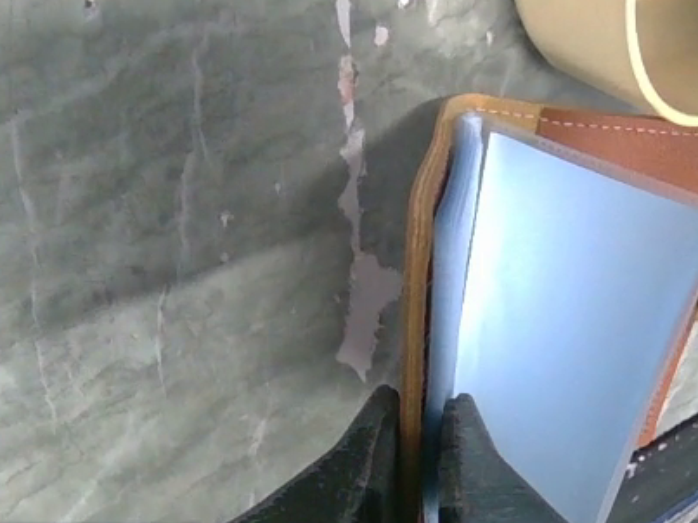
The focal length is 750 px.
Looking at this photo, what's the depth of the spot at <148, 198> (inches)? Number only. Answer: 6.2
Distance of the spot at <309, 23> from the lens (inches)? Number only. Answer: 6.2
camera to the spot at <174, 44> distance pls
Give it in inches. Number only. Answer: 5.8
